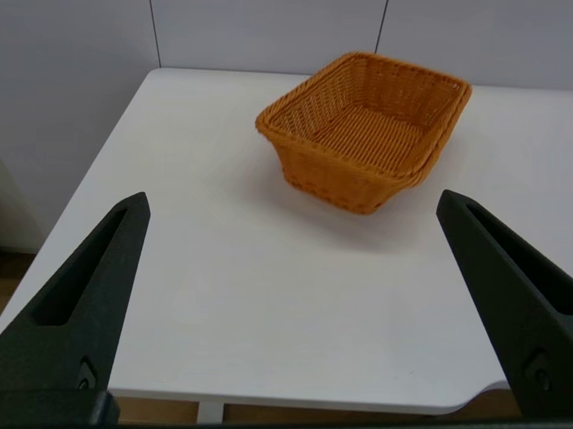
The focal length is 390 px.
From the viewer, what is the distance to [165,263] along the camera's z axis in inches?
15.39

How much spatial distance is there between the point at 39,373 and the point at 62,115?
903 mm

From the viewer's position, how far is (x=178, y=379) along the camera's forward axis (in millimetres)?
308

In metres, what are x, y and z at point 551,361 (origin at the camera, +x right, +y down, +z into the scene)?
(0.051, 0.029, 0.076)

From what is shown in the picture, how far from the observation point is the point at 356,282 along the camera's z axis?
39.5 centimetres

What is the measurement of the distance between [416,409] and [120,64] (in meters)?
0.74

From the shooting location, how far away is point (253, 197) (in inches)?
18.68

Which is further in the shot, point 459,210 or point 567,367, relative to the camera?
point 459,210

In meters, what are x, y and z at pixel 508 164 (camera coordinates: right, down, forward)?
(0.324, -0.073, 0.574)

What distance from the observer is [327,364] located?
1.082 feet

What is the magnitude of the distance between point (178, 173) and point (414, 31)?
49.9 cm

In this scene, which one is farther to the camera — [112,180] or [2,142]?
[2,142]

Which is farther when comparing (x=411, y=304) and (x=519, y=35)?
(x=519, y=35)

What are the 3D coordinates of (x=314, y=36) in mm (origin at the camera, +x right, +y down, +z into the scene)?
(49, -319, 692)

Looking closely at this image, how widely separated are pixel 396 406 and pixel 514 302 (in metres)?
0.27

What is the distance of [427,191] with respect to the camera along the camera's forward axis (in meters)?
0.51

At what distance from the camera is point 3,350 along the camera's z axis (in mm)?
65

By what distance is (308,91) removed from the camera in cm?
51.4

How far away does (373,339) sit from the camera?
0.35 metres

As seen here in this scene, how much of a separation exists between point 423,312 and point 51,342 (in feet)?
1.20

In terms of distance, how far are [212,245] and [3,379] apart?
35.6 cm

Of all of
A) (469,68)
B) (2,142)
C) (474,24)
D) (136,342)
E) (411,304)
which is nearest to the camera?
(136,342)

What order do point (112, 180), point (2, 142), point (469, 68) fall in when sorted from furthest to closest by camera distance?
point (2, 142), point (469, 68), point (112, 180)
